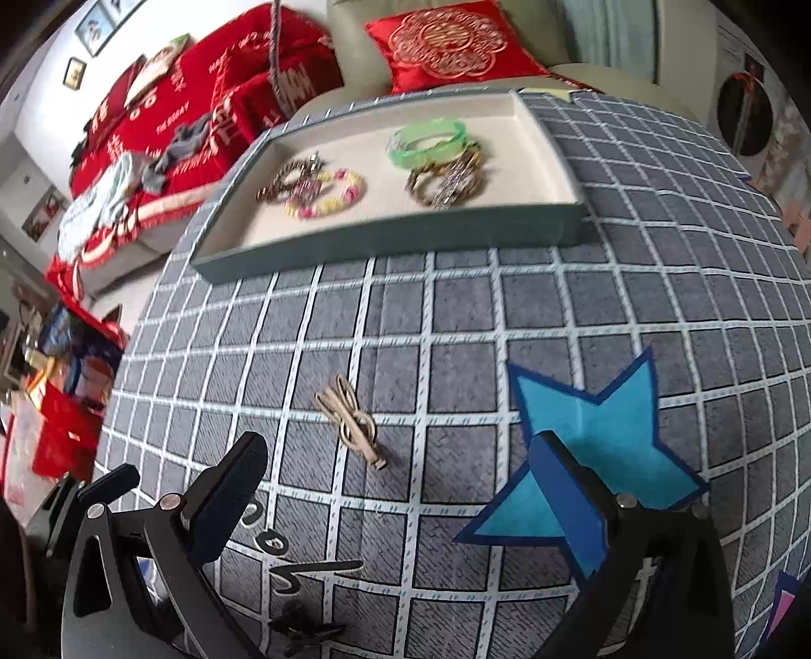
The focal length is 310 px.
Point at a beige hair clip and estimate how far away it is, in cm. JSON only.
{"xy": [356, 424], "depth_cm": 15.0}
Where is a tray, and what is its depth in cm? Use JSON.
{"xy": [513, 211], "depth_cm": 14.9}
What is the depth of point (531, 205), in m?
0.143
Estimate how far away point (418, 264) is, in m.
0.189
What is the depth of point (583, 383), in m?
0.133
